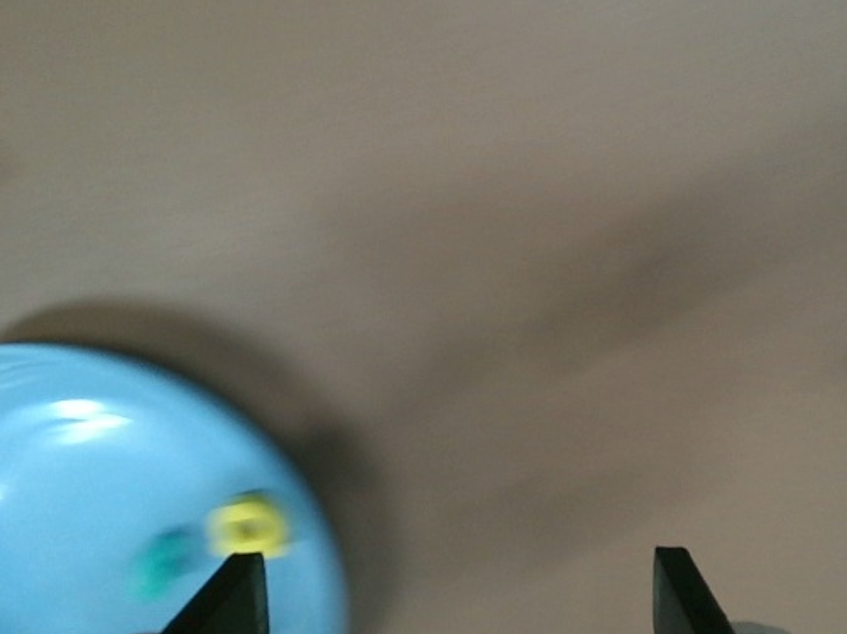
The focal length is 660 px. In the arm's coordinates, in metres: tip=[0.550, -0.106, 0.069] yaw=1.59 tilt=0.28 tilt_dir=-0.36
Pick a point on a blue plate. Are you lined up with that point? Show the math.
Blue plate: pixel (80, 479)
Where the gripper would land: (499, 415)
Gap right in the picture ≈ -0.168 m
Gap up in the picture ≈ -0.031 m
Picture right, in the arm's axes = (cos(yaw), sin(yaw)) = (cos(1.59), sin(1.59)) = (-0.019, 1.000)
Picture up, in the arm's axes = (-sin(yaw), cos(yaw)) = (-1.000, -0.019)
Move = gap right × picture right + gap up × picture up = -0.168 × (-0.019, 1.000) + (-0.031) × (-1.000, -0.019) = (0.034, -0.167) m
Goal = tip + move = (0.550, -0.106) + (0.034, -0.167) = (0.584, -0.273) m
Length of the move = √(0.034² + (-0.167)²) = 0.170 m
Lined up (within 0.02 m)? 0.170 ≥ 0.02, so no
